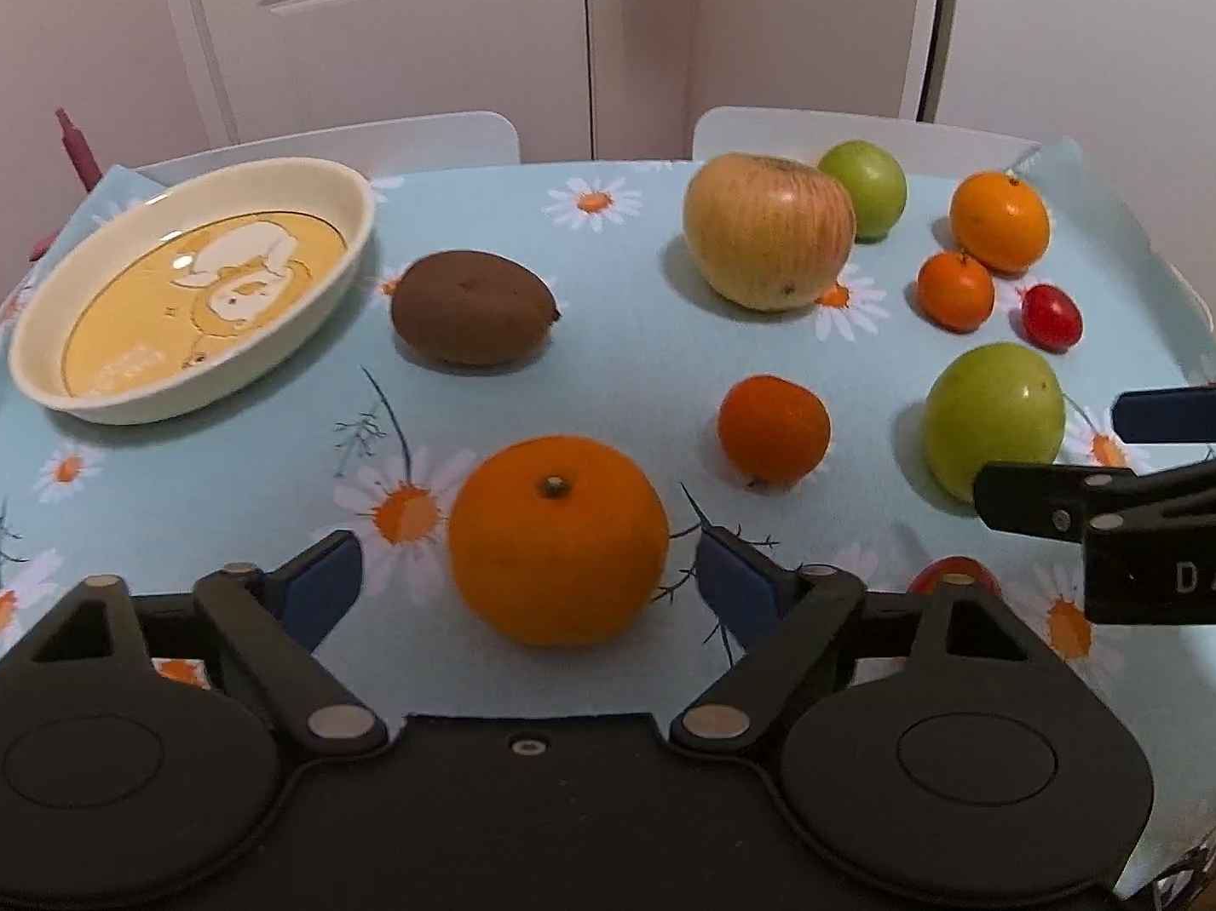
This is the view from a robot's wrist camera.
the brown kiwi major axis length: 0.062 meters
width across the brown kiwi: 0.043 meters
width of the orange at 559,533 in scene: 0.055 meters
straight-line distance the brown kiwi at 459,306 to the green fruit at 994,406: 0.183 meters
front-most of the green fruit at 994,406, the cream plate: the green fruit
